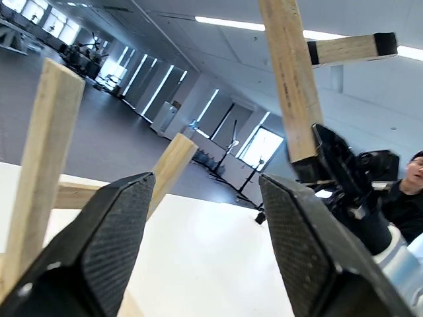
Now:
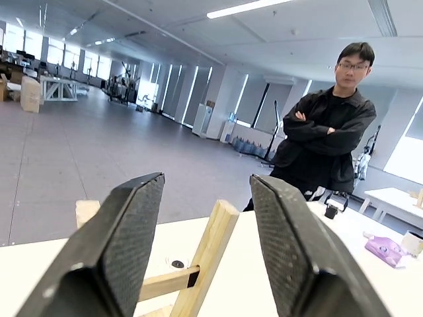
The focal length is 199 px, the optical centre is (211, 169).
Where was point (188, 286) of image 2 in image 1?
hidden
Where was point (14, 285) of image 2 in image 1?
out of view
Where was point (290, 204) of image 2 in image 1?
on the gripper
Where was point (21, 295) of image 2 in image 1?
out of view
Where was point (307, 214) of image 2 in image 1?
on the gripper
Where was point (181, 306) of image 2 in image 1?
hidden
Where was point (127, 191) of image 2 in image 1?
on the gripper
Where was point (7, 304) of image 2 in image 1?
out of view
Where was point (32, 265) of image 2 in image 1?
out of view
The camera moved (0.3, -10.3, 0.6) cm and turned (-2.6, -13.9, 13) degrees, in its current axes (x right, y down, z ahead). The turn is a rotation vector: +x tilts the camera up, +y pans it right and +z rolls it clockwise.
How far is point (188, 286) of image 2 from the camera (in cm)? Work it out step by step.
Same point in image 1: hidden, so can't triangulate
Estimated depth ≈ 27.0 cm
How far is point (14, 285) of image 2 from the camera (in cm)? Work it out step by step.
Same point in image 1: out of view, so can't triangulate
Estimated depth ≈ 30.6 cm
